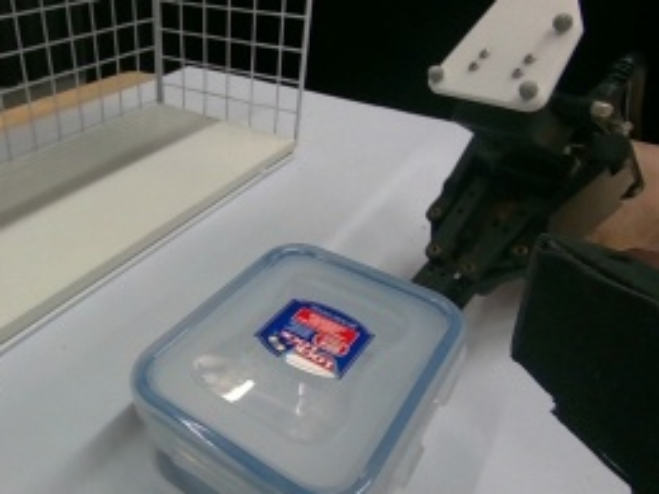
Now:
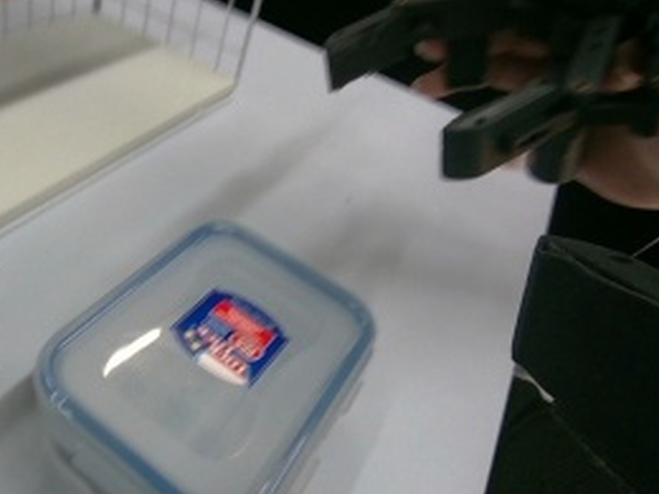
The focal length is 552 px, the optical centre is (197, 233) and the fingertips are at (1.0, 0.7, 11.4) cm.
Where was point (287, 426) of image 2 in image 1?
[383, 413]
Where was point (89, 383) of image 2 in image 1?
[182, 388]
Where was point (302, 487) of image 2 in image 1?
[409, 473]
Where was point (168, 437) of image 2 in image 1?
[263, 427]
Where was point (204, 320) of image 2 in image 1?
[286, 325]
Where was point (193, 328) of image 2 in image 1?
[277, 332]
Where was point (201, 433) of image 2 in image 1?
[295, 422]
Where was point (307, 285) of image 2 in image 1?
[386, 287]
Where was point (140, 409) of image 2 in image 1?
[233, 405]
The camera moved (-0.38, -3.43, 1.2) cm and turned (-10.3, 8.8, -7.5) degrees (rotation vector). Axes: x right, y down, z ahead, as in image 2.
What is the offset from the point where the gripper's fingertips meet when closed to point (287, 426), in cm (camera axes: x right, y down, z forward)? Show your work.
Same point in image 1: (383, 413)
Lens distortion: small
With the camera's turn undone = (383, 413) rotated by (10.3, -8.8, 7.5) degrees = (270, 319)
Parallax in y = 319 - 426 = -107 px
Pixels from centre = 319 - 233 = 86 px
Depth = (focal length * move down - pixels from centre * move ahead) / parallax = (552 * (-3.43) - 86 * 1.2) / (-107) = (-1893.36 - 103.2) / (-107) = -1996.56 / (-107) = 18.7 cm
Right of the camera = (x - centre x) * depth / focal length = (287 - 197) * 18.7 / 552 = 3.0 cm
Down from the camera = (y - centre y) * depth / focal length = (426 - 233) * 18.7 / 552 = 6.5 cm
From the fingertips = (right, down, depth) - fingertips = (3.0, 6.5, 18.7) - (1.0, 0.7, 11.4) = (2.0, 5.8, 7.3) cm
Between the fingers? no
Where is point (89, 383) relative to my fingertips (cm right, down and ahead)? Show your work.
Same point in image 1: (182, 388)
Lens distortion: small
With the camera's turn undone = (182, 388) rotated by (10.3, -8.8, 7.5) degrees = (85, 278)
Parallax in y = 278 - 383 = -105 px
Pixels from centre = 278 - 233 = 45 px
Depth = (focal length * move down - pixels from centre * move ahead) / parallax = (552 * (-3.43) - 45 * 1.2) / (-105) = (-1893.36 - 54) / (-105) = -1947.36 / (-105) = 18.5 cm
Right of the camera = (x - centre x) * depth / focal length = (89 - 197) * 18.5 / 552 = -3.6 cm
Down from the camera = (y - centre y) * depth / focal length = (383 - 233) * 18.5 / 552 = 5.0 cm
From the fingertips = (right, down, depth) - fingertips = (-3.6, 5.0, 18.5) - (1.0, 0.7, 11.4) = (-4.6, 4.3, 7.1) cm
Between the fingers? no
